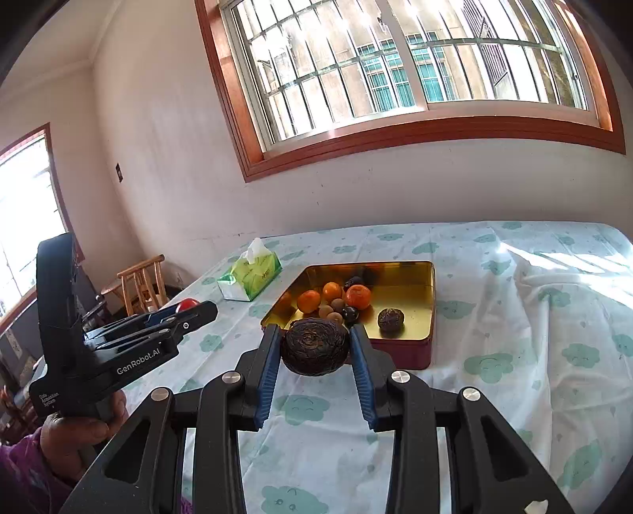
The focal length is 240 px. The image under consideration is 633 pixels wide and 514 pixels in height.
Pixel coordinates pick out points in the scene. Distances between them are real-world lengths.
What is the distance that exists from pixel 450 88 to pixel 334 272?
0.818 meters

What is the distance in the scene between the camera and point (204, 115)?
3.054ft

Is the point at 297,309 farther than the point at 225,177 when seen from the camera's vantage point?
No

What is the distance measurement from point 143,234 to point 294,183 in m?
2.034

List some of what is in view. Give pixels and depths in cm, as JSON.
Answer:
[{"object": "tomato", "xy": [188, 303], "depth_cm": 20.1}, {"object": "dark wrinkled fruit", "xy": [315, 347], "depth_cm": 11.1}, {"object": "tin", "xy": [404, 352], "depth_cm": 24.6}]

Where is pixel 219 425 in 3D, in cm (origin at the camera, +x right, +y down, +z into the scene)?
(-2.6, 4.2, 5.2)

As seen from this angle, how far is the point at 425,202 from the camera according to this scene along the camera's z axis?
693 millimetres

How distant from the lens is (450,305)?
1.077ft

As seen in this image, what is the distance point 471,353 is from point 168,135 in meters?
1.680

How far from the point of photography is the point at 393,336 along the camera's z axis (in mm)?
317

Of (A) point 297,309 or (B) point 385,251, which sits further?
(B) point 385,251

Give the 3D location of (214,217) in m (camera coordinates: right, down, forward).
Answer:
(-0.567, -0.289, 1.268)

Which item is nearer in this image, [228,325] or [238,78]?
[228,325]

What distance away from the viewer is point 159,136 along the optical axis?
117.4cm

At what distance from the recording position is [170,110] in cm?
101.6

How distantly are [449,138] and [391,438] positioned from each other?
2.345 ft

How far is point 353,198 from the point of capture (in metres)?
0.815

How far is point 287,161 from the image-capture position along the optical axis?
857 millimetres
